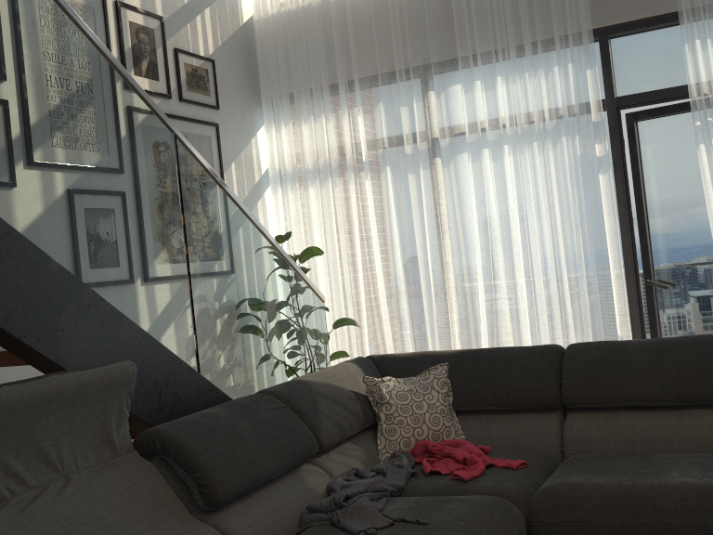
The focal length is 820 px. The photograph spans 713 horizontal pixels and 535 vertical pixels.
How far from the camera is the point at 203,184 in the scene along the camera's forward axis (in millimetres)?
3228

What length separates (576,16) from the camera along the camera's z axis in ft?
16.3

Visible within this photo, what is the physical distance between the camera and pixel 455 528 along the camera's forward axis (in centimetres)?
237

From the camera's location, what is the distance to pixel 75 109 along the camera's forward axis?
2638mm

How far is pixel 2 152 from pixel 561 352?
91.0 inches

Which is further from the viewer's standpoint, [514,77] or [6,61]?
[514,77]

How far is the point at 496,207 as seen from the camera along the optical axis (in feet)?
16.8

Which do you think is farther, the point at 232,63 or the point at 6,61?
the point at 232,63

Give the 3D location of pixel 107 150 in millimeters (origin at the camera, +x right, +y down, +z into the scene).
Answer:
(-830, -388, 2751)

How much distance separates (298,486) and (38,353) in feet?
3.17

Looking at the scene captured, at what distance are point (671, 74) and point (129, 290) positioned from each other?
364 cm

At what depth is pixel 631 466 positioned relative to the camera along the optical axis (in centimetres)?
281

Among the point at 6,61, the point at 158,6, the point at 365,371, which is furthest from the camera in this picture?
the point at 158,6

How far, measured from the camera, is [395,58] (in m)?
5.35

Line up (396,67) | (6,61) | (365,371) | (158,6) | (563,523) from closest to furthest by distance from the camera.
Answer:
(6,61) → (563,523) → (365,371) → (158,6) → (396,67)

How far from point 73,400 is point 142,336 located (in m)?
0.50

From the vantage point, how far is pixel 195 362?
3077 millimetres

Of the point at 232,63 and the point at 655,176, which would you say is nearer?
the point at 655,176

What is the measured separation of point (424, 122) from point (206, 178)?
2.37 metres

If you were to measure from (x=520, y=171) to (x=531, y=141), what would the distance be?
0.68 feet

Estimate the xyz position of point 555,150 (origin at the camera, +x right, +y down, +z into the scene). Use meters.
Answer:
(1.21, -0.71, 4.95)

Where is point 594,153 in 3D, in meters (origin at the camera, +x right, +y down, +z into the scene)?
(1.45, -0.69, 4.97)

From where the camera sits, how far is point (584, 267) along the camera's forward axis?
4908mm
